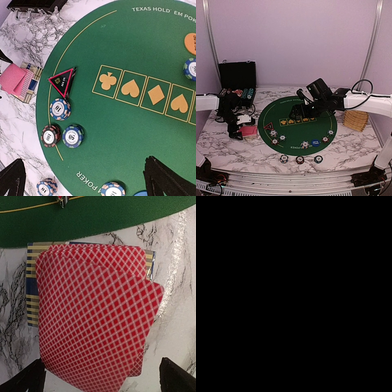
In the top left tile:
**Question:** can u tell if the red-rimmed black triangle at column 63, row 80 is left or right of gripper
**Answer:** Left

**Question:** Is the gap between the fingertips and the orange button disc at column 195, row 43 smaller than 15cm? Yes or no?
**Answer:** No

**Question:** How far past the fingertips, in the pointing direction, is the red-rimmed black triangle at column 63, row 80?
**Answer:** 201mm

